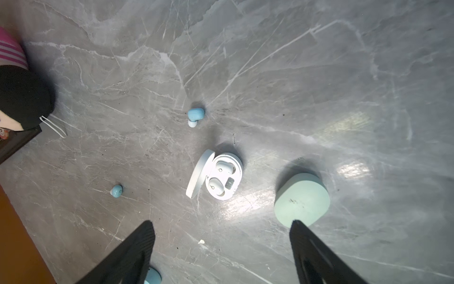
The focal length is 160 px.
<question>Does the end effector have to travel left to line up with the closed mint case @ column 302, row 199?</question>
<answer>No.</answer>
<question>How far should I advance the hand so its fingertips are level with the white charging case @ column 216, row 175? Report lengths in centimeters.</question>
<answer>9.2 cm.</answer>
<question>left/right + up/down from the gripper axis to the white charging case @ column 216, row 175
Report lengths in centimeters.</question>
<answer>Left: 0.5 cm, down: 3.9 cm.</answer>
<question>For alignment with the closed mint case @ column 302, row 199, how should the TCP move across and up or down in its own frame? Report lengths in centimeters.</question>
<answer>Right: 8.2 cm, down: 3.6 cm.</answer>
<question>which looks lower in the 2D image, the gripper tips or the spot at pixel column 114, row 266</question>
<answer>The spot at pixel column 114, row 266.</answer>
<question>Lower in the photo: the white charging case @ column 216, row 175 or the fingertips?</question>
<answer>The fingertips.</answer>
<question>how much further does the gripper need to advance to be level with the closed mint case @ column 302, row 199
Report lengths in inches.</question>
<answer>2.1 in.</answer>
